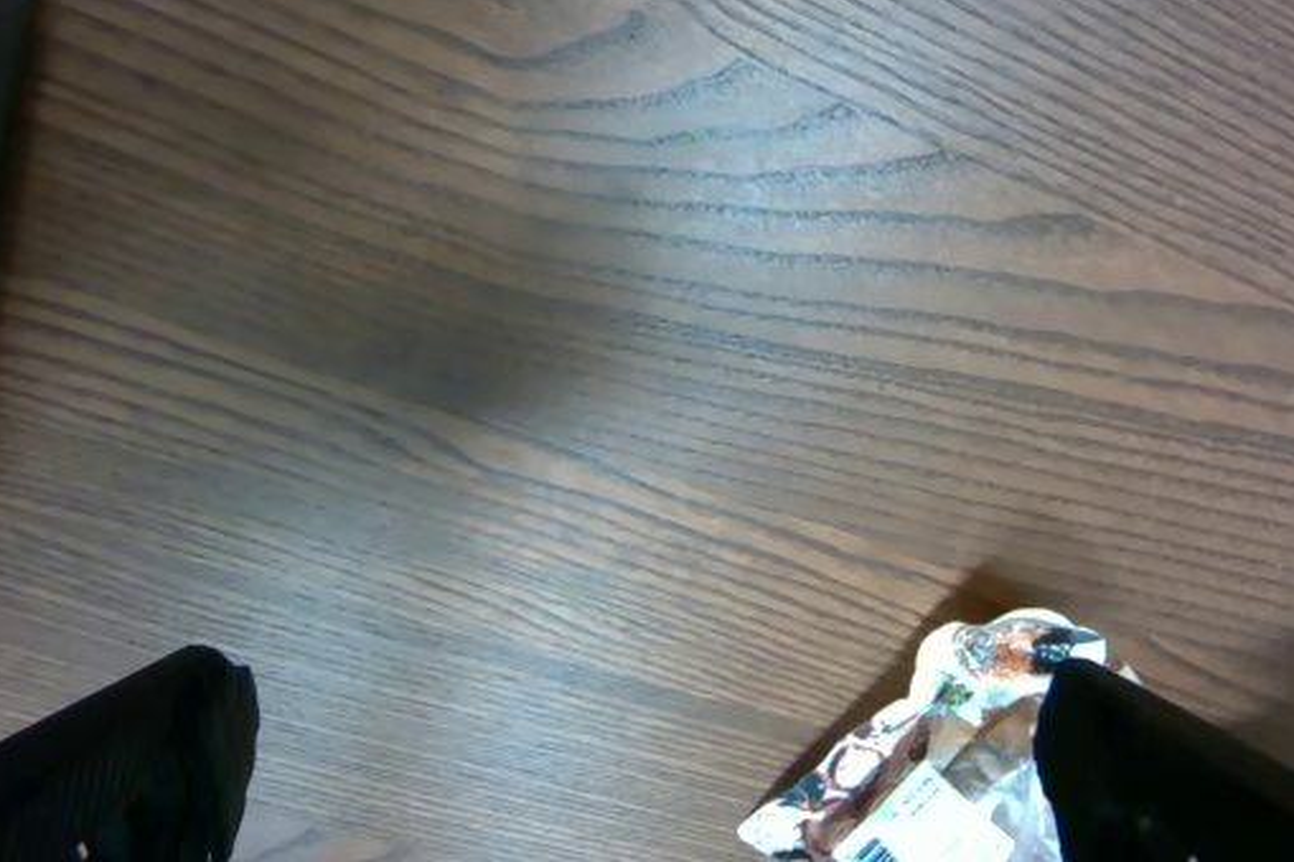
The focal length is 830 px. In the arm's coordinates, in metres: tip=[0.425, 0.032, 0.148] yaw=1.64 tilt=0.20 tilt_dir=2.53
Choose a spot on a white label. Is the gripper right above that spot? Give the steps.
White label: pixel (921, 822)
Going straight down, the gripper lands at: (565, 362)
Error right in the picture ≈ 0.116 m
Error up in the picture ≈ -0.154 m
Picture right, in the arm's axes = (cos(yaw), sin(yaw)) = (cos(1.64), sin(1.64)) = (-0.069, 0.998)
Picture up, in the arm's axes = (-sin(yaw), cos(yaw)) = (-0.998, -0.069)
Move = error right · picture right + error up · picture up = 0.116 · (-0.069, 0.998) + (-0.154) · (-0.998, -0.069) = (0.146, 0.126) m
Goal = tip + move = (0.425, 0.032) + (0.146, 0.126) = (0.571, 0.158) m
Distance to move = √(0.146² + 0.126²) = 0.193 m
Lined up (within 0.02 m)? 0.193 ≥ 0.02, so no
